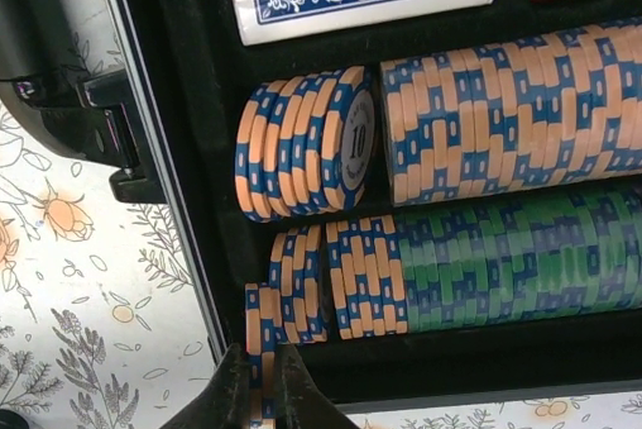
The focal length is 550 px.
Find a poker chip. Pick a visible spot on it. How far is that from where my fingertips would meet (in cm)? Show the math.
Where the fingertips would meet: at (262, 352), depth ≈ 14.9 cm
Poker chip: at (306, 125), depth ≈ 14.0 cm
Ahead = object depth - fingertip depth = 14.0 - 14.9 = -0.9 cm
Right of the fingertips ≈ 1.1 cm
Down from the fingertips ≈ -5.9 cm
Distance = sqrt(ahead^2 + right^2 + down^2) = sqrt((-0.9)^2 + 1.1^2 + (-5.9)^2) = 6.1 cm
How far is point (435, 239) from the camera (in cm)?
15.8
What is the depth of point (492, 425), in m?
0.252
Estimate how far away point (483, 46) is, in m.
0.139
